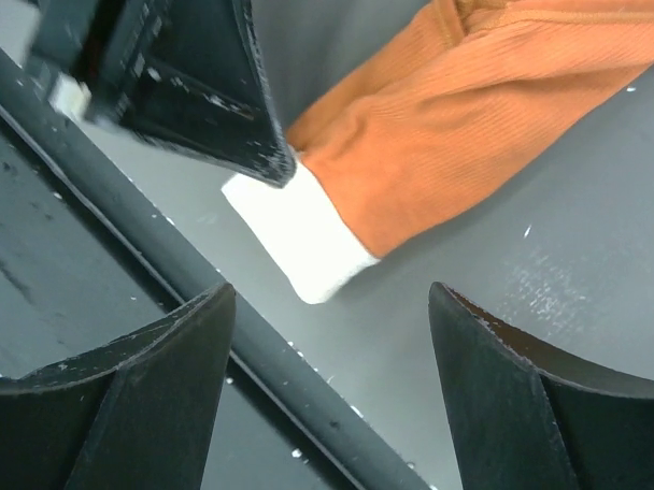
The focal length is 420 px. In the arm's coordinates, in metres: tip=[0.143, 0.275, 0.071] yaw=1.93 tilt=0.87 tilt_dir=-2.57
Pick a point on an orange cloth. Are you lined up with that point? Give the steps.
Orange cloth: pixel (510, 55)
Going straight down, the gripper lands at: (352, 279)
Gap right in the picture ≈ 0.062 m
Gap up in the picture ≈ 0.089 m
Picture right, in the arm's axes = (cos(yaw), sin(yaw)) = (cos(1.93), sin(1.93)) = (-0.352, 0.936)
Picture up, in the arm's axes = (-sin(yaw), cos(yaw)) = (-0.936, -0.352)
Move = gap right × picture right + gap up × picture up = 0.062 × (-0.352, 0.936) + 0.089 × (-0.936, -0.352) = (-0.105, 0.027) m
Target = tip + move = (0.143, 0.275) + (-0.105, 0.027) = (0.038, 0.302) m
Distance to move = √((-0.105)² + 0.027²) = 0.108 m
Lined up (within 0.02 m)? 0.108 ≥ 0.02, so no
